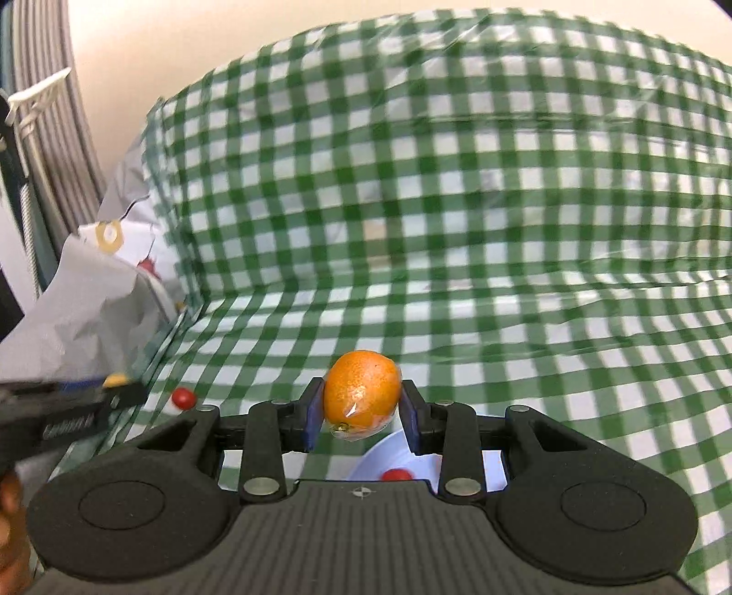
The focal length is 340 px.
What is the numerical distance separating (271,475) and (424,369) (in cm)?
33.5

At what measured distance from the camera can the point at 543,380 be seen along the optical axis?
328mm

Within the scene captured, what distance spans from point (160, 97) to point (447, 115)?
0.554m

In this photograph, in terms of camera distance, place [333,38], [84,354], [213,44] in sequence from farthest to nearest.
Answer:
[213,44]
[333,38]
[84,354]

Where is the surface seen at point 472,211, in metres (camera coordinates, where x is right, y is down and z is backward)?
(0.162, -0.138, -0.470)

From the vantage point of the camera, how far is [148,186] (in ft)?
1.665

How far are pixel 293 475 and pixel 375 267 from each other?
1.110ft

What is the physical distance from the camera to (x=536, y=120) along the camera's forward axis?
396mm

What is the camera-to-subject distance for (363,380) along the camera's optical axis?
128mm

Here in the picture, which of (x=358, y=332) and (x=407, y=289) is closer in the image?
(x=358, y=332)

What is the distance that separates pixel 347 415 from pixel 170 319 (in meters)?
0.530

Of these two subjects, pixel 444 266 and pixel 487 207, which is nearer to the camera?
pixel 487 207

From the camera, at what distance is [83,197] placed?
26.92 inches

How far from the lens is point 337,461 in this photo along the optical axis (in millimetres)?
310

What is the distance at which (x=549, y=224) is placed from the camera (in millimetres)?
452

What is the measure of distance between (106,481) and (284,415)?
0.058 meters

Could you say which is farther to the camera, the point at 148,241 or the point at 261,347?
the point at 148,241

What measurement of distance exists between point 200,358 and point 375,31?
21.96 inches

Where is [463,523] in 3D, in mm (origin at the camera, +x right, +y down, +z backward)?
(17, 36, -47)

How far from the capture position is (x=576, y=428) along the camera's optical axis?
0.274m

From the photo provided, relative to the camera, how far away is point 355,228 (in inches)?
20.30

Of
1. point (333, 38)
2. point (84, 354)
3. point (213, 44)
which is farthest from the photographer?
point (213, 44)

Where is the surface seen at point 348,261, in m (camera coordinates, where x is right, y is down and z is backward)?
(-0.021, -0.070, -0.540)
